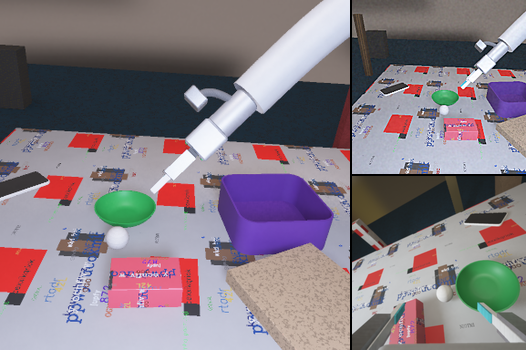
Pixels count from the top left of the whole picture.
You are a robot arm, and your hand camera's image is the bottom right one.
the surface at column 476, row 235 depth estimate ... 0.378 metres
depth excess of the surface at column 450, row 218 over the box at column 410, row 324 ... 0.289 metres
range offset the phone at column 486, row 219 behind the ball at column 444, row 293 ... 0.151 metres
the bowl at column 487, row 285 depth (from camera) ... 0.254 metres
distance between the phone at column 486, row 219 and the ball at column 444, row 293 ... 0.323 metres
the surface at column 480, row 186 farther than the surface at column 444, row 287 by ... 2.010 metres
the surface at column 450, row 219 depth (from camera) ... 0.517 metres
the surface at column 525, row 258 vs the surface at column 427, row 218 farther ... the surface at column 427, row 218
